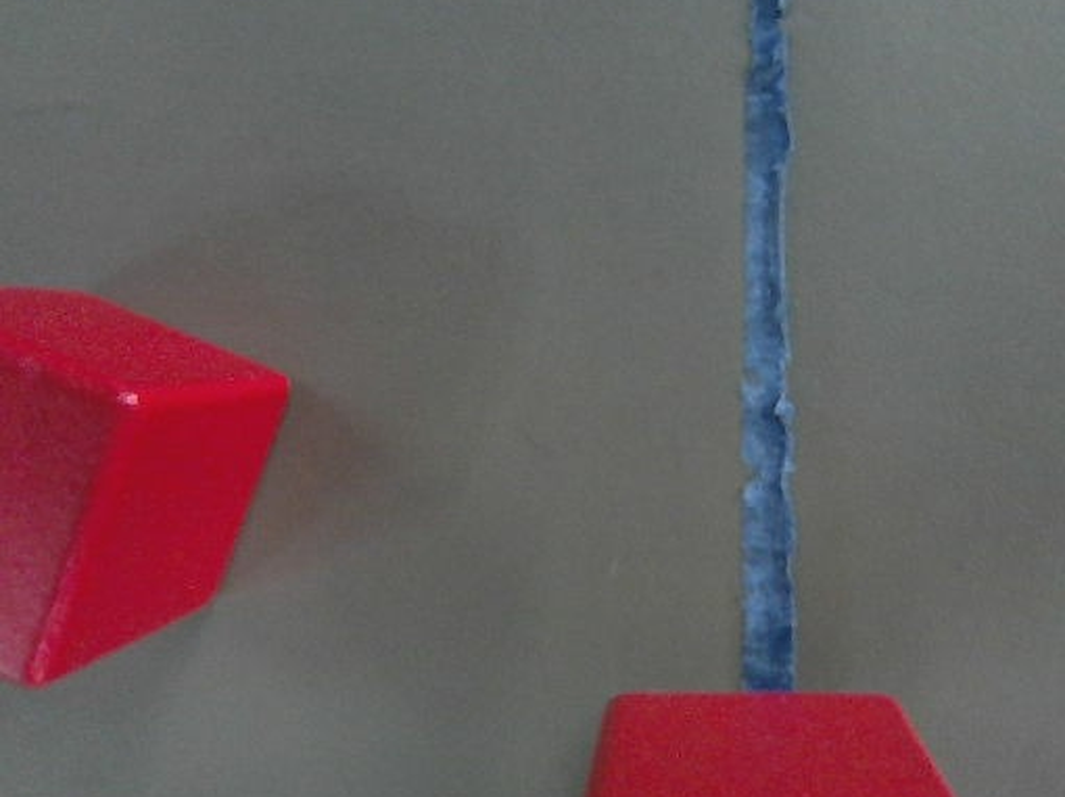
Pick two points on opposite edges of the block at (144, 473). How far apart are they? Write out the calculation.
True size: about 5.9 cm
Edges: (144, 318), (144, 635)
Apparent size = 635 - 318 = 317 px
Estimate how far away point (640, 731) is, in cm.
14.4
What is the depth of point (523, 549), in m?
0.19
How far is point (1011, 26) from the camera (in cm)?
17.9
